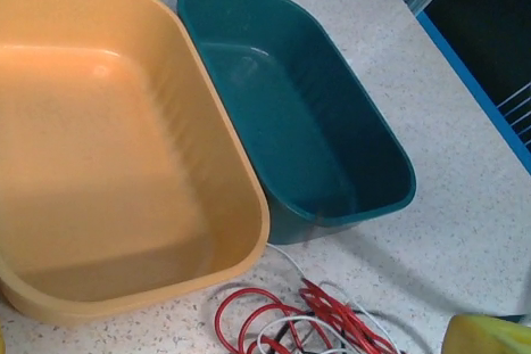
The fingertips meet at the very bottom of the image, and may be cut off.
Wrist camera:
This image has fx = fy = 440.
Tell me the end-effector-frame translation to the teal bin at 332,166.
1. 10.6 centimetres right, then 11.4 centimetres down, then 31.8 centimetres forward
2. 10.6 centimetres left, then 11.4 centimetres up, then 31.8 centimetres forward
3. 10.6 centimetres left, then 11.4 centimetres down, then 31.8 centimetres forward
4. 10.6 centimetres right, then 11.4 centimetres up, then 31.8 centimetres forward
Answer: 1.
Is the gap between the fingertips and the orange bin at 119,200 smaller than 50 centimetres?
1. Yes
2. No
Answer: 1.
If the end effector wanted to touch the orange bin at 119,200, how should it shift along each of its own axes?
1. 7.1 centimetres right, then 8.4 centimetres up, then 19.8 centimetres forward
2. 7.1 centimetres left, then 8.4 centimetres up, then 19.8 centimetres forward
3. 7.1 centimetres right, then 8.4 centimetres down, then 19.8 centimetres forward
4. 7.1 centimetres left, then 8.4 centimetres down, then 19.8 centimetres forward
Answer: 4.
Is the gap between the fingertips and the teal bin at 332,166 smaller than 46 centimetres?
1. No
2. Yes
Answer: 2.
